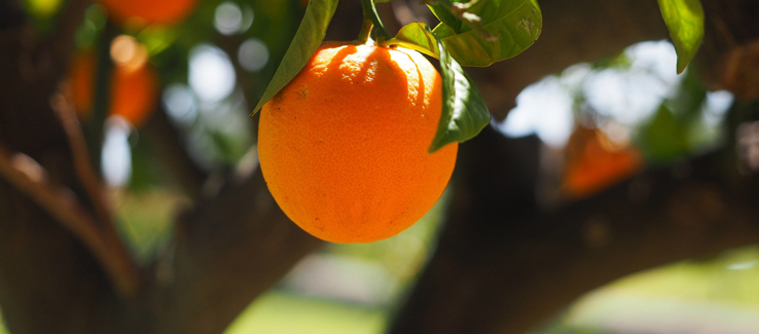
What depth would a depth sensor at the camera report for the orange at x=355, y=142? Around 30.0 cm
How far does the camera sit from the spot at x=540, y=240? Around 76.4 cm
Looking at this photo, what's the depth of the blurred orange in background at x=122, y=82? Around 81.9 cm
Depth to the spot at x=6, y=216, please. Around 68.5 cm
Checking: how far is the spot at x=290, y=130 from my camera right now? Around 30.6 cm
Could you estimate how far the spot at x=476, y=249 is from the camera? Around 81.0 cm
